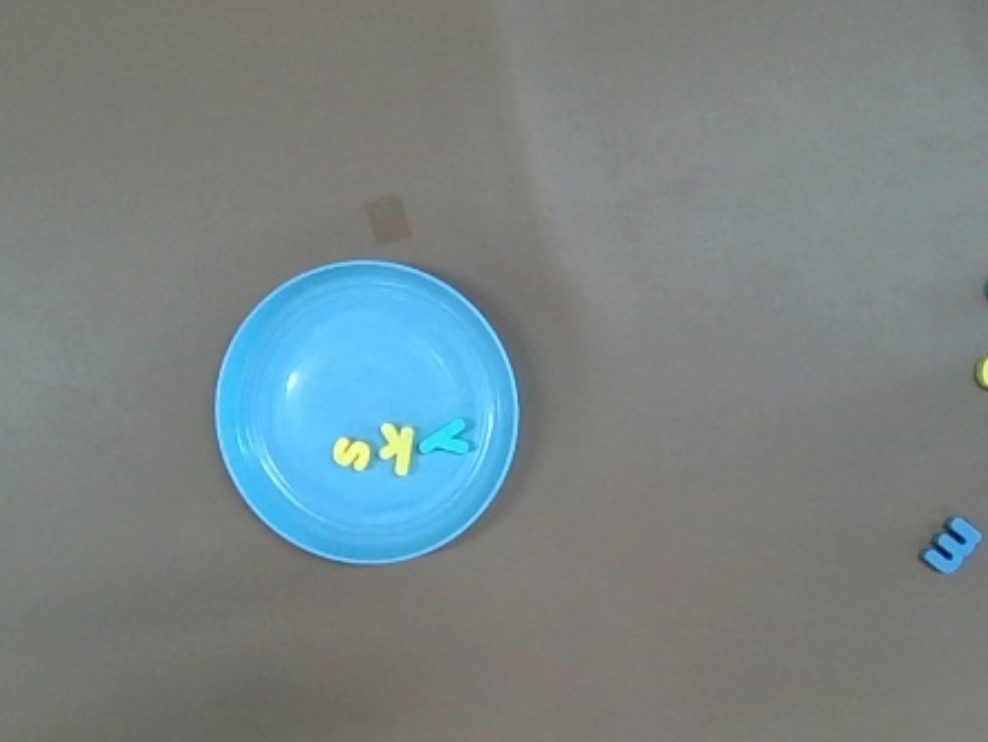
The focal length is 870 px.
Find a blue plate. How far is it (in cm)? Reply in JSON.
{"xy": [361, 350], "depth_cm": 58.2}
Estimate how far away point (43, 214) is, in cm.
58.1
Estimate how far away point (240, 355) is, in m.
0.567
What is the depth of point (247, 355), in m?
0.570
